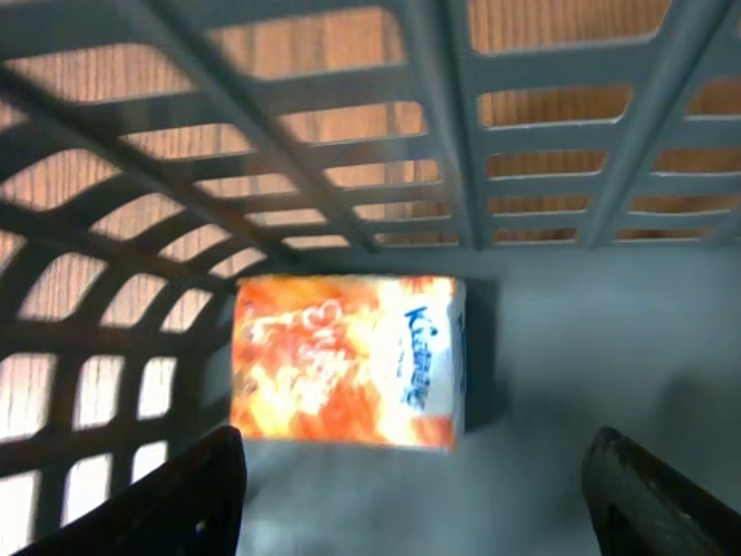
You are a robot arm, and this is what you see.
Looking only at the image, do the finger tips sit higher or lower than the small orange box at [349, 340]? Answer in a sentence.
In the image, the finger tips appear lower than the small orange box at [349, 340].
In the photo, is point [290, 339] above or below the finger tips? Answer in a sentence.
In the photo, point [290, 339] is above the finger tips.
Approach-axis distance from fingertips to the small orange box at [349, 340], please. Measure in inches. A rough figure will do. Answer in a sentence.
Measured along the approach axis, the fingertips are short of the small orange box at [349, 340] by 2 in.
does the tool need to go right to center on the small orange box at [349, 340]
No.
